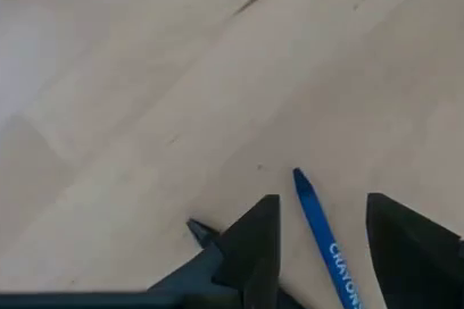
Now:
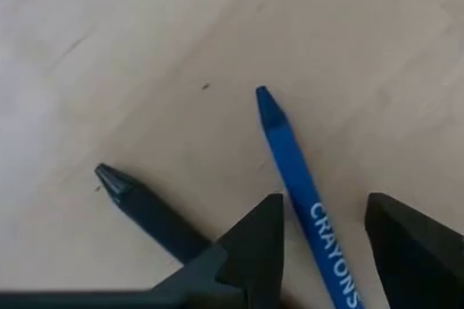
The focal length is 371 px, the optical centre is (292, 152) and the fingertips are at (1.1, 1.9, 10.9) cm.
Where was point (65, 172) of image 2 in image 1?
[163, 224]
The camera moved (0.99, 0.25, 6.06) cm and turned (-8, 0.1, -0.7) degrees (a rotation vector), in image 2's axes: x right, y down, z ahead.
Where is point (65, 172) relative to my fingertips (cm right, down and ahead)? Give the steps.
Match in image 1: (163, 224)
Lens distortion: small
Corrected for the turn = (163, 224) rotated by (8, -0.1, 0.7) degrees = (164, 170)
Parallax in x = 164 − 65 = 99 px
Pixels from centre = 164 − 292 = -128 px
Depth = (focal length × move right − pixels from centre × move ahead) ÷ parallax = (371 × 0.99 − (-128) × 6.06) ÷ 99 = (367.29 − (-775.68)) ÷ 99 = 1142.97 ÷ 99 = 11.5 cm
Right of the camera = (x − centre x) × depth ÷ focal length = (65 − 292) × 11.5 ÷ 371 = -7.0 cm
Down from the camera = (y − centre y) × depth ÷ focal length = (172 − 152) × 11.5 ÷ 371 = 0.6 cm
From the fingertips = (right, down, depth) − fingertips = (-7.0, 0.6, 11.5) − (1.1, 1.9, 10.9) = (-8.1, -1.3, 0.6) cm
Would closing now pinch that exact spot? no
